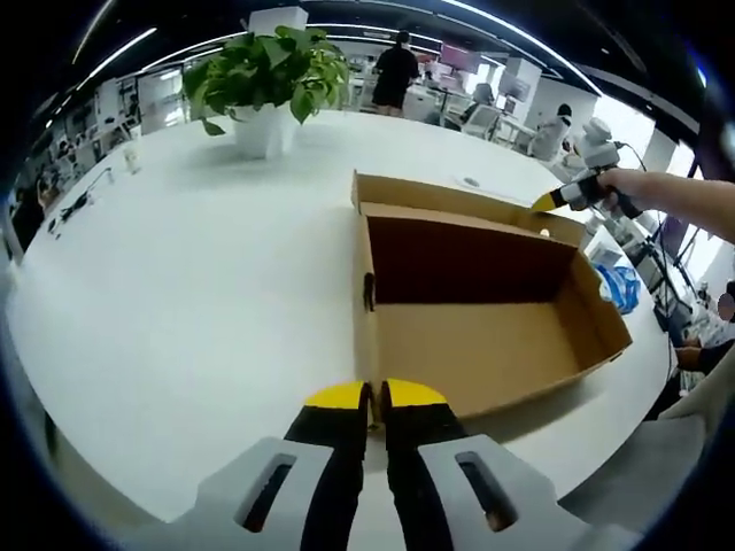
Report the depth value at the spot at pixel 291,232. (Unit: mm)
Around 298 millimetres.

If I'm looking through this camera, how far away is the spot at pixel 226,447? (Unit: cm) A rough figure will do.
Around 13 centimetres.

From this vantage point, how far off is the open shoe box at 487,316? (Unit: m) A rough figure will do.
Around 0.24 metres.

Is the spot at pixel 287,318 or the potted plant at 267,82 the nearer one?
The spot at pixel 287,318.

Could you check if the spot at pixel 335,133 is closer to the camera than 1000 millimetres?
Yes.

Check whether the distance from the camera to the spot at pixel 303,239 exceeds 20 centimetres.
Yes.

